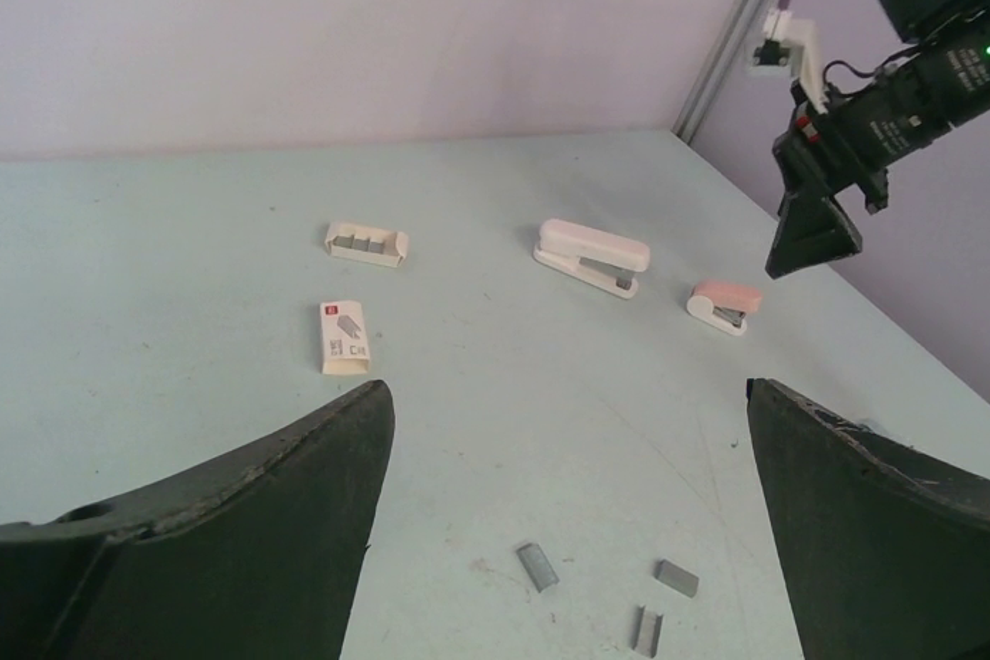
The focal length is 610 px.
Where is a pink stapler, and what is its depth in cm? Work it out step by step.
Location: (721, 303)
Edge pixels: (694, 288), (747, 314)
Apparent size = √((747 − 694)² + (314 − 288)²) = 59 px
True size ≈ 5.7 cm
Distance from the camera = focal length × true size ÷ apparent size = 610 × 5.7 ÷ 59 = 58.9 cm
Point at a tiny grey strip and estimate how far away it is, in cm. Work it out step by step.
Location: (534, 559)
Edge pixels: (525, 545), (548, 585)
Apparent size = √((548 − 525)² + (585 − 545)²) = 46 px
True size ≈ 2.7 cm
Distance from the camera = focal length × true size ÷ apparent size = 610 × 2.7 ÷ 46 = 35.8 cm
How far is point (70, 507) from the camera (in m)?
0.31
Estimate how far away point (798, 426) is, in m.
0.12
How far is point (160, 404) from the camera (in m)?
0.36
